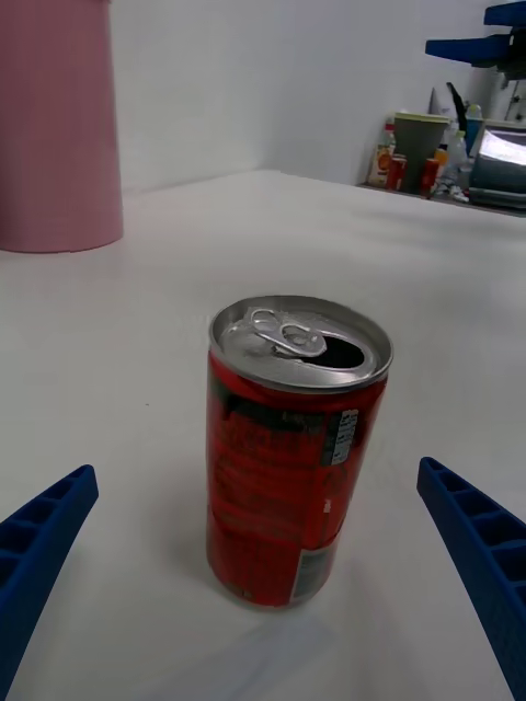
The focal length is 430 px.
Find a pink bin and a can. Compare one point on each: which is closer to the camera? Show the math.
Pink bin: at (56, 122), depth ≈ 38.9 cm
Can: at (289, 460), depth ≈ 11.6 cm
Compare the depths: 11.6 < 38.9
Closer: can
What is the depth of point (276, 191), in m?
0.79
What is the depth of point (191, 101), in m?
0.72
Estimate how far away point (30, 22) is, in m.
0.34
